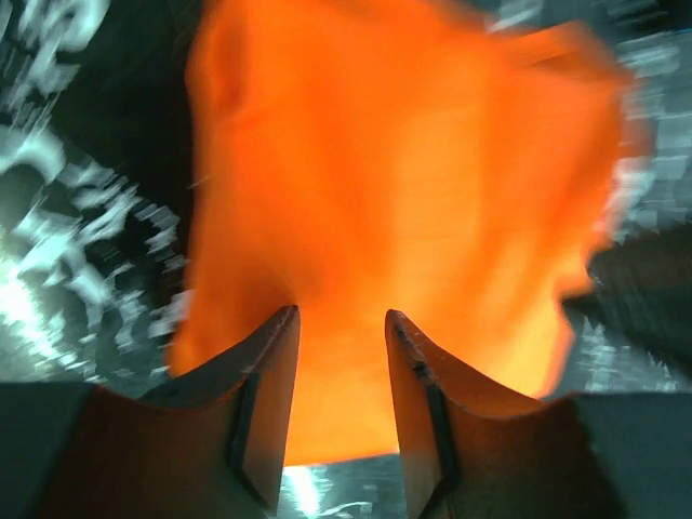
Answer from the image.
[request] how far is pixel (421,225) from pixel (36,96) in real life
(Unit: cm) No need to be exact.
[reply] 15
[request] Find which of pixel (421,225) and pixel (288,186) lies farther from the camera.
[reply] pixel (421,225)
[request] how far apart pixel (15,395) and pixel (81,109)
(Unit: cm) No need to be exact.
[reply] 13
